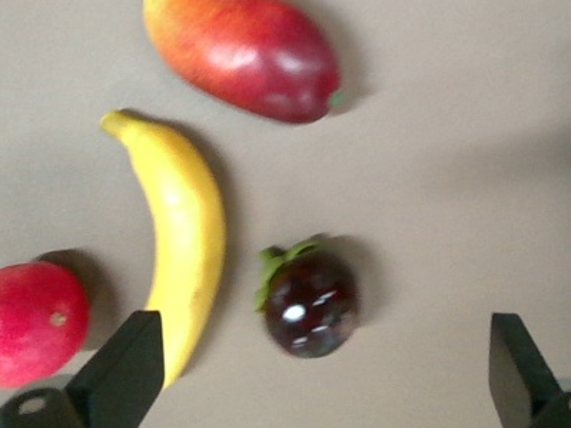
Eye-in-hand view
Query: Sweeping right in the camera image, does the gripper travel toward or away from the banana at (179, 241)?
a: toward
b: away from
Result: b: away from
Query: If a right-to-left scan line sweeps across the photo, does it pass the gripper before or after the banana at (179, 241)?
a: after
b: before
Result: b: before
